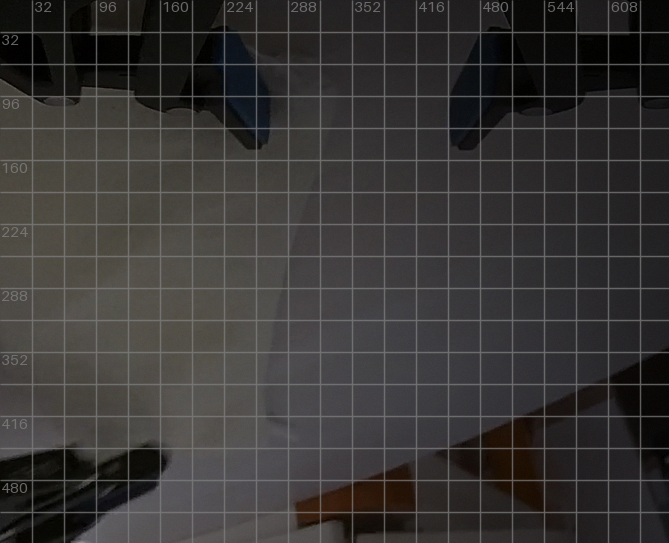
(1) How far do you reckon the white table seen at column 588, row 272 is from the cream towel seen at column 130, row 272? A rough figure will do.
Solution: around 220 mm
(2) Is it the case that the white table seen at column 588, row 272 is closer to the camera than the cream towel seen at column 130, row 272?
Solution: no
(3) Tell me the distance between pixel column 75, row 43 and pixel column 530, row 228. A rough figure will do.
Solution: around 207 mm
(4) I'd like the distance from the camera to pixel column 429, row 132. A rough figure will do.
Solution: around 193 mm
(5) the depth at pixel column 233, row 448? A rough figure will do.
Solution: around 367 mm
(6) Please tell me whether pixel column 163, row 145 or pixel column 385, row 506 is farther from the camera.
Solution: pixel column 385, row 506
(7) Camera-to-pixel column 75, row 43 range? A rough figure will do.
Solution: around 75 mm
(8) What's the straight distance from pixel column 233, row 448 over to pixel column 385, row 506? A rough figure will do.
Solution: around 171 mm
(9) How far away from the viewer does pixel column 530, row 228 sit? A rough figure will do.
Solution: around 238 mm
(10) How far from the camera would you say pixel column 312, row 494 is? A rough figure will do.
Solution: around 462 mm
